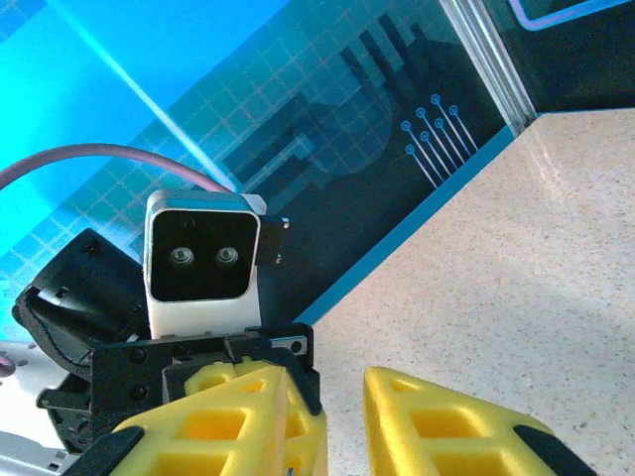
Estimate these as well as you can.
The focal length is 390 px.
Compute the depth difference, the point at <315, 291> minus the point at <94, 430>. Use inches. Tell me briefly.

23.4 inches, approximately.

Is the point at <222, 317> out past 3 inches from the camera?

yes

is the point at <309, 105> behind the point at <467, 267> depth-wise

yes

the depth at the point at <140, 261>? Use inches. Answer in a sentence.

I'd say 25.1 inches.

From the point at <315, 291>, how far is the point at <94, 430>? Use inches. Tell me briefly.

Straight line: 23.6 inches.

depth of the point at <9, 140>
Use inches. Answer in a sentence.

It's roughly 21.5 inches from the lens.

